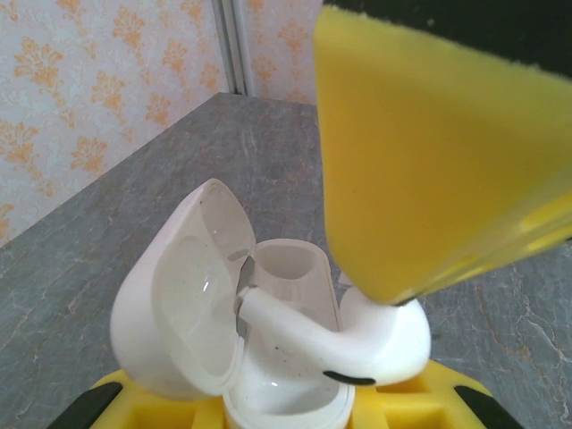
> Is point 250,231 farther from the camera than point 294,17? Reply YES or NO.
NO
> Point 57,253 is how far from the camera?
0.398 meters, roughly.
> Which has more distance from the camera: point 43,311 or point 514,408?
Point 43,311 lies farther out.
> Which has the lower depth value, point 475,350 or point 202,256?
Point 202,256 is closest.
